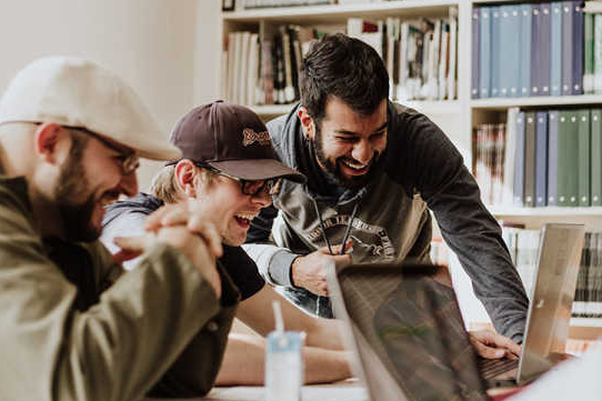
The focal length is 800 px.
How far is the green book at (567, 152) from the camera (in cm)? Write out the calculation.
Edge pixels: (568, 111), (567, 205)
Real span ≈ 34.6 cm
Span in the image = √((568 - 567)² + (205 - 111)²) = 94 px
Depth = focal length × real span / span in the image = 800 × 34.6 / 94 = 294.5 cm
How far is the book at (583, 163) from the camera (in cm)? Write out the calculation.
Edge pixels: (584, 109), (583, 206)
Real span ≈ 35.1 cm
Span in the image = √((584 - 583)² + (206 - 109)²) = 97 px
Depth = focal length × real span / span in the image = 800 × 35.1 / 97 = 289.5 cm
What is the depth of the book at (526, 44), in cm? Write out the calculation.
Edge pixels: (527, 4), (524, 96)
Real span ≈ 34.6 cm
Span in the image = √((527 - 524)² + (96 - 4)²) = 92 px
Depth = focal length × real span / span in the image = 800 × 34.6 / 92 = 300.9 cm
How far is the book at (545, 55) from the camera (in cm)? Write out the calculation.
Edge pixels: (545, 3), (544, 95)
Real span ≈ 34.1 cm
Span in the image = √((545 - 544)² + (95 - 3)²) = 92 px
Depth = focal length × real span / span in the image = 800 × 34.1 / 92 = 296.5 cm
